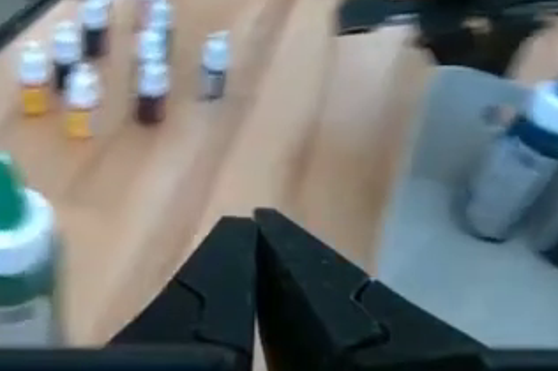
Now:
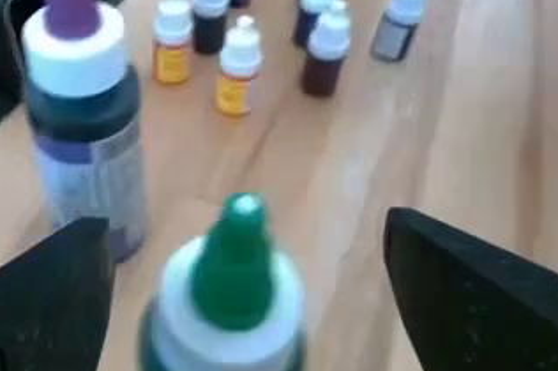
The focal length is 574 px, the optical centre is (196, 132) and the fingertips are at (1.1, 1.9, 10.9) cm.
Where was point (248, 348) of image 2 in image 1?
[13, 239]
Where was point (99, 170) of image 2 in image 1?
out of view
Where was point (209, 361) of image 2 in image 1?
out of view
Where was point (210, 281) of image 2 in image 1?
out of view
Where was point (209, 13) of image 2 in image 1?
[63, 60]
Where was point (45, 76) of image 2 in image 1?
out of view
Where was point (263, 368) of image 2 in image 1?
[23, 251]
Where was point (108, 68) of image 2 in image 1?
out of view
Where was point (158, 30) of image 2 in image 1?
[21, 73]
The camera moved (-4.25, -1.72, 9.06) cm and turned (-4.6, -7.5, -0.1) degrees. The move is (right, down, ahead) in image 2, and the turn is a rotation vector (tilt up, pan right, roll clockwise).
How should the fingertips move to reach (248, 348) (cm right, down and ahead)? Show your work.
In image 1: (13, 239)
Lens distortion: small
Without the rotation = (13, 239) rotated by (4.6, 7.5, 0.1) degrees = (94, 189)
Shift in y = 189 - 348 = -159 px
Pixels from centre = 189 - 132 = 57 px
Depth = (focal length · move down - pixels from centre · move ahead) / shift = (574 · (-1.72) - 57 · 9.06) / (-159) = (-987.28 - 516.42) / (-159) = -1503.7 / (-159) = 9.5 cm
Right of the camera = (x - centre x) · depth / focal length = (248 - 196) · 9.5 / 574 = 0.9 cm
Down from the camera = (y - centre y) · depth / focal length = (348 - 132) · 9.5 / 574 = 3.6 cm
From the fingertips = (right, down, depth) - fingertips = (0.9, 3.6, 9.5) - (1.1, 1.9, 10.9) = (-0.2, 1.7, -1.4) cm
If I closed now, would that point be between the fingertips? maybe
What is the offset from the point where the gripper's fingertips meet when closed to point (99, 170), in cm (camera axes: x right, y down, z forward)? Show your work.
In image 1: out of view, so can't triangulate
Estimated depth ≈ 17.3 cm
Right of the camera = (x - centre x) · depth / focal length = (99 - 196) · 17.3 / 574 = -2.9 cm
Down from the camera = (y - centre y) · depth / focal length = (170 - 132) · 17.3 / 574 = 1.1 cm
From the fingertips = (right, down, depth) - fingertips = (-2.9, 1.1, 17.3) - (1.1, 1.9, 10.9) = (-4.0, -0.8, 6.4) cm
If I closed now, would that point be between the fingertips? no
